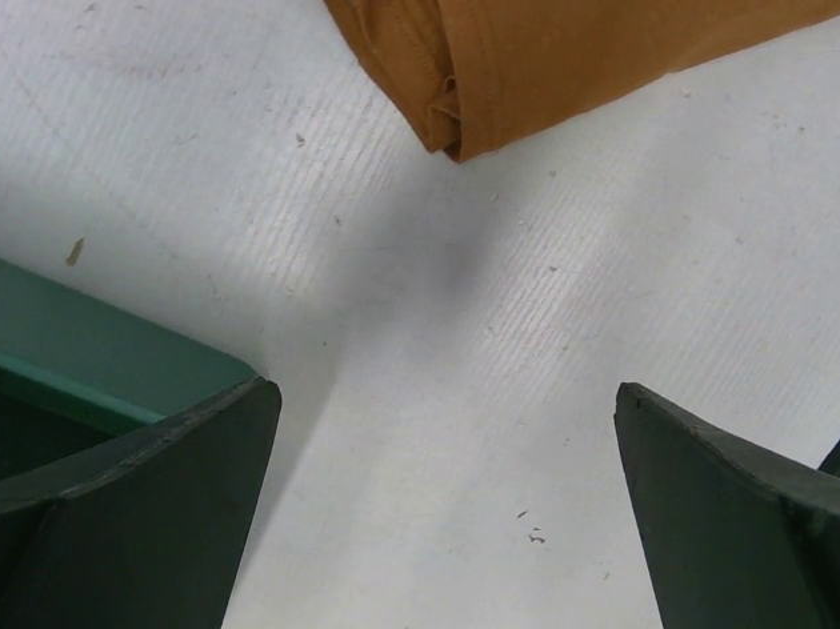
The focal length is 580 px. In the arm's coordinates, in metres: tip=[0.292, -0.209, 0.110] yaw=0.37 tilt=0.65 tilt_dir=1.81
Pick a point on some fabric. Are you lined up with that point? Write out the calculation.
Fabric: at (492, 67)
Spot straight below the gripper: (430, 308)
Error right in the image ≈ 0.022 m
Error up in the image ≈ 0.092 m
Image right, in the arm's axes = (cos(yaw), sin(yaw)) = (cos(0.37), sin(0.37)) = (0.932, 0.362)
Image up, in the arm's axes = (-sin(yaw), cos(yaw)) = (-0.362, 0.932)
Move = error right × image right + error up × image up = 0.022 × (0.932, 0.362) + 0.092 × (-0.362, 0.932) = (-0.013, 0.094) m
Target = tip + move = (0.292, -0.209) + (-0.013, 0.094) = (0.279, -0.115) m
Length of the move = √((-0.013)² + 0.094²) = 0.095 m
Lined up (within 0.02 m)? 0.095 ≥ 0.02, so no
